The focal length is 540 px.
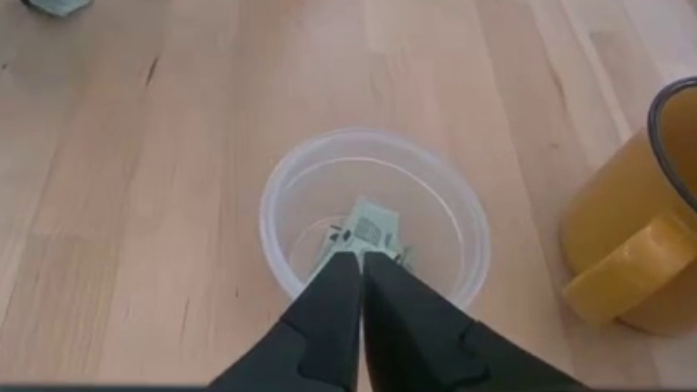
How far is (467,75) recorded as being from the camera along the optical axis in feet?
1.289

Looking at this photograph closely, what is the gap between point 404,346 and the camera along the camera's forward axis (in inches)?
2.97

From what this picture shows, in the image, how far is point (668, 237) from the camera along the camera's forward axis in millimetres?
239

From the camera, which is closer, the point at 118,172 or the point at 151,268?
the point at 151,268

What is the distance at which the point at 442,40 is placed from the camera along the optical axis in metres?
0.408

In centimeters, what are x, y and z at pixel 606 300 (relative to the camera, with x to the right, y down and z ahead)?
(11.6, 4.7, 25.3)

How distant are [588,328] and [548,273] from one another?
35mm

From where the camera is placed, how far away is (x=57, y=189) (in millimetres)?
272

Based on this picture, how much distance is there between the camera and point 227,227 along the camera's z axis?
28.3 cm

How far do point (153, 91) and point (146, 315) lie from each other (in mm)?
145

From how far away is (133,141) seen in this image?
0.299 metres

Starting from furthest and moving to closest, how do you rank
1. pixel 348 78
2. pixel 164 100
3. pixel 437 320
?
pixel 348 78 > pixel 164 100 > pixel 437 320

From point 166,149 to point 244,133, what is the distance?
0.047 metres

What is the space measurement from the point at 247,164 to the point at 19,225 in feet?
0.405

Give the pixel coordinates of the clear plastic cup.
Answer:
[374,230]

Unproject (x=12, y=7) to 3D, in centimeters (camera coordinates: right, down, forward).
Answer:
(-22.2, -12.5, 33.6)

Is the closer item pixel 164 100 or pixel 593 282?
pixel 593 282

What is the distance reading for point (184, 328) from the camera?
24.8 centimetres
